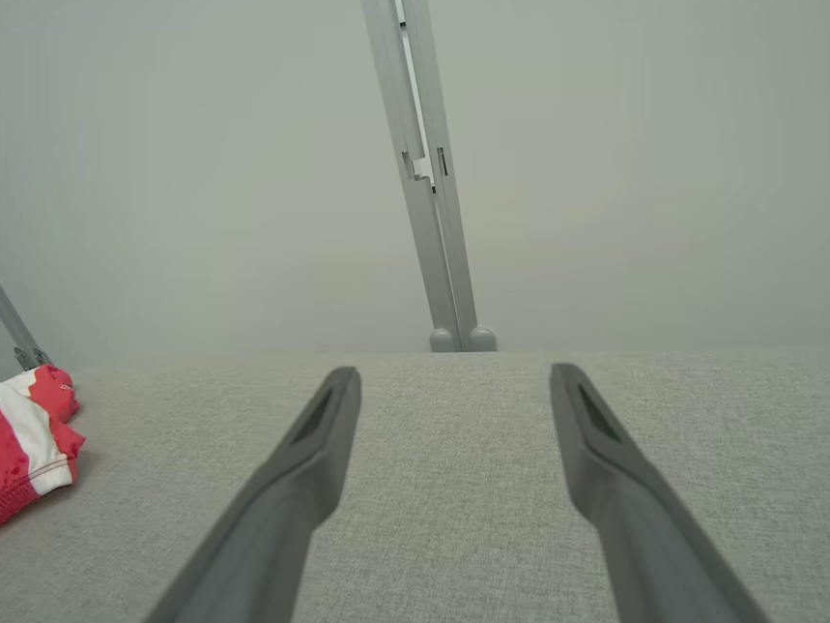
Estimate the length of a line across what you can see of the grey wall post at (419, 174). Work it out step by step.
Real size ≈ 7.7 cm
Endpoints: (400, 178), (454, 168)
Apparent size = √((454 - 400)² + (178 - 168)²) = 55 px
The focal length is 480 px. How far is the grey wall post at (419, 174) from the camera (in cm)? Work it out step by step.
Depth = focal length × real size / apparent size = 480 × 7.7 / 55 = 67.2 cm
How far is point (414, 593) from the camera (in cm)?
21.5
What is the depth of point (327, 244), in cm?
74.0
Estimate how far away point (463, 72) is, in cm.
56.7
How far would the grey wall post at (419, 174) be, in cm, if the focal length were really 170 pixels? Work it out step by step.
Depth = focal length × real size / apparent size = 170 × 7.7 / 55 = 23.8 cm
